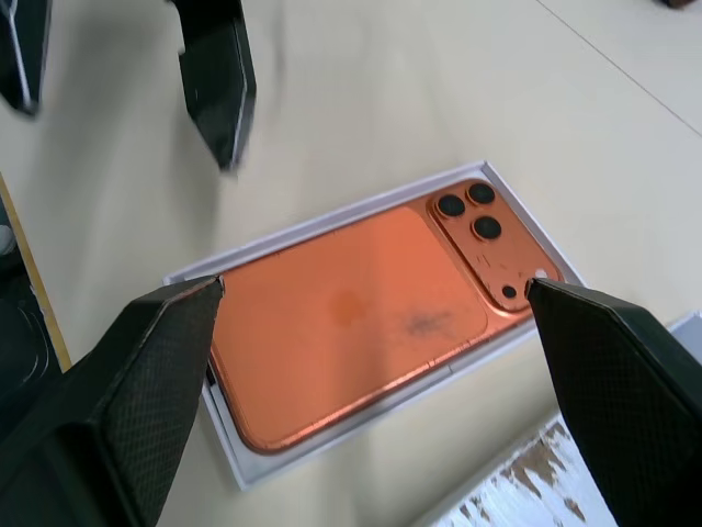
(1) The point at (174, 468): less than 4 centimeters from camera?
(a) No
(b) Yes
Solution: a
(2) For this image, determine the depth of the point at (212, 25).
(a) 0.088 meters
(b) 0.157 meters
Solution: b
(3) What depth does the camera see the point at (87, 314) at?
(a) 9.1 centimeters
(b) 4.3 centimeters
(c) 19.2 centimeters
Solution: c
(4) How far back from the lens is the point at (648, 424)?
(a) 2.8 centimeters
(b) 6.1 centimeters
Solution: b
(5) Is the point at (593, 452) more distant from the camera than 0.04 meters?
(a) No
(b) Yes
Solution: b
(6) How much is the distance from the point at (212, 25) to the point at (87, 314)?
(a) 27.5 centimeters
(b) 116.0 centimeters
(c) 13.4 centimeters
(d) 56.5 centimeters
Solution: c
